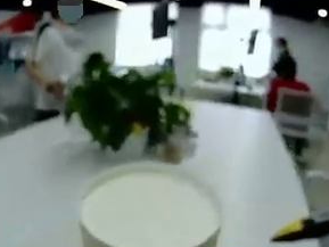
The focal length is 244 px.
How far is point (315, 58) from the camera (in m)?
3.794
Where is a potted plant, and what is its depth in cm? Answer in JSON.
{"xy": [125, 105], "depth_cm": 61.9}
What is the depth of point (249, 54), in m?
2.499
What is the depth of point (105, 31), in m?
5.486
